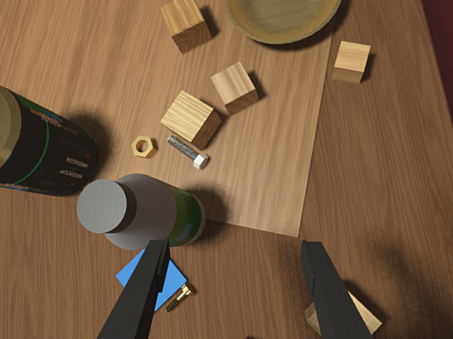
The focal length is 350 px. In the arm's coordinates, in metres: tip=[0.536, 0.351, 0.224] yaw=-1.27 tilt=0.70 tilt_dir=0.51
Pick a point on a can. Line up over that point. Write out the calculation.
Can: at (42, 149)
Spot straight below the gripper: (264, 242)
Error right in the picture ≈ -0.162 m
Error up in the picture ≈ 0.069 m
Picture right, in the arm's axes = (cos(yaw), sin(yaw)) = (cos(-1.27), sin(-1.27)) = (0.296, -0.955)
Picture up, in the arm's axes = (-sin(yaw), cos(yaw)) = (0.955, 0.296)
Move = error right × picture right + error up × picture up = -0.162 × (0.296, -0.955) + 0.069 × (0.955, 0.296) = (0.018, 0.175) m
New position = tip + move = (0.536, 0.351) + (0.018, 0.175) = (0.554, 0.526) m
Distance to move = √(0.018² + 0.175²) = 0.176 m
Lined up before moving (within 0.02 m)? 0.176 ≥ 0.02, so no
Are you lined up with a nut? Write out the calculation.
Nut: at (139, 144)
Spot straight below the gripper: (264, 242)
Error right in the picture ≈ -0.118 m
Error up in the picture ≈ 0.091 m
Picture right, in the arm's axes = (cos(yaw), sin(yaw)) = (cos(-1.27), sin(-1.27)) = (0.296, -0.955)
Picture up, in the arm's axes = (-sin(yaw), cos(yaw)) = (0.955, 0.296)
Move = error right × picture right + error up × picture up = -0.118 × (0.296, -0.955) + 0.091 × (0.955, 0.296) = (0.052, 0.140) m
New position = tip + move = (0.536, 0.351) + (0.052, 0.140) = (0.588, 0.491) m
Distance to move = √(0.052² + 0.140²) = 0.149 m
Lined up (within 0.02 m)? 0.149 ≥ 0.02, so no
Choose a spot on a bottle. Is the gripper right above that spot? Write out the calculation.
Bottle: at (141, 212)
Spot straight below the gripper: (264, 242)
Error right in the picture ≈ -0.063 m
Error up in the picture ≈ 0.020 m
Picture right, in the arm's axes = (cos(yaw), sin(yaw)) = (cos(-1.27), sin(-1.27)) = (0.296, -0.955)
Picture up, in the arm's axes = (-sin(yaw), cos(yaw)) = (0.955, 0.296)
Move = error right × picture right + error up × picture up = -0.063 × (0.296, -0.955) + 0.020 × (0.955, 0.296) = (0.000, 0.066) m
New position = tip + move = (0.536, 0.351) + (0.000, 0.066) = (0.536, 0.417) m
Distance to move = √(0.000² + 0.066²) = 0.066 m
Lined up (within 0.02 m)? 0.066 ≥ 0.02, so no
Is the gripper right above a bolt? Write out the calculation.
Bolt: at (185, 292)
Spot straight below the gripper: (264, 242)
Error right in the picture ≈ -0.066 m
Error up in the picture ≈ -0.042 m
Picture right, in the arm's axes = (cos(yaw), sin(yaw)) = (cos(-1.27), sin(-1.27)) = (0.296, -0.955)
Picture up, in the arm's axes = (-sin(yaw), cos(yaw)) = (0.955, 0.296)
Move = error right × picture right + error up × picture up = -0.066 × (0.296, -0.955) + (-0.042) × (0.955, 0.296) = (-0.060, 0.051) m
New position = tip + move = (0.536, 0.351) + (-0.060, 0.051) = (0.476, 0.402) m
Distance to move = √((-0.060)² + 0.051²) = 0.079 m
Lined up (within 0.02 m)? 0.079 ≥ 0.02, so no
